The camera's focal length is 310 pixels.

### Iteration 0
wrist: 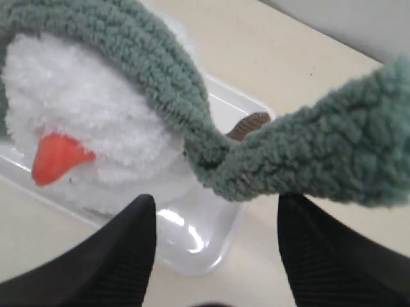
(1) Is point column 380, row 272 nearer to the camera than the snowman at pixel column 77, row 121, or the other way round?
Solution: Point column 380, row 272.

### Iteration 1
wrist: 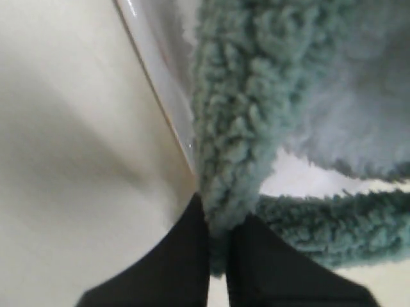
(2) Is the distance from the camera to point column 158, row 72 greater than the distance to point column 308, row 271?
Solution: Yep.
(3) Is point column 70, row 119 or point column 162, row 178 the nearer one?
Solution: Point column 70, row 119.
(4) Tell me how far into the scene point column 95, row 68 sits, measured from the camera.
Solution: 13.2 centimeters.

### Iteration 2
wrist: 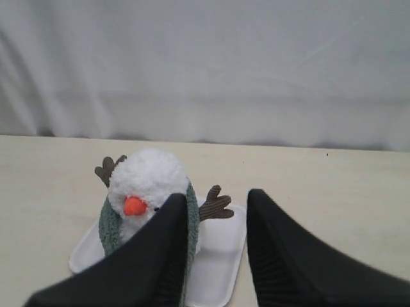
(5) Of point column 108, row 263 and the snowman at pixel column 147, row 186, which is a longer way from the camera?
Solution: The snowman at pixel column 147, row 186.
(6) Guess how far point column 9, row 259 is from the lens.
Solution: 51.4 centimeters.
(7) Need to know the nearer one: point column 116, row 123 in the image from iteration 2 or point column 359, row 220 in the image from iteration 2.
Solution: Point column 359, row 220 in the image from iteration 2.
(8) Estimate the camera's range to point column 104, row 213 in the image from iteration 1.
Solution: 14.9 centimeters.
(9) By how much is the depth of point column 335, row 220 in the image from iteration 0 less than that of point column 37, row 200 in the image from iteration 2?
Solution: 53.0 centimeters.
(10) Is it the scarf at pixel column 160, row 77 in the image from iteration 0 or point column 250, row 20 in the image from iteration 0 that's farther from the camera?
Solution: Point column 250, row 20 in the image from iteration 0.
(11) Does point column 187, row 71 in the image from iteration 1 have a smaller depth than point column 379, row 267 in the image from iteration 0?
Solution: Nope.
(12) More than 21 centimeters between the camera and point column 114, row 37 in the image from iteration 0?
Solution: Nope.
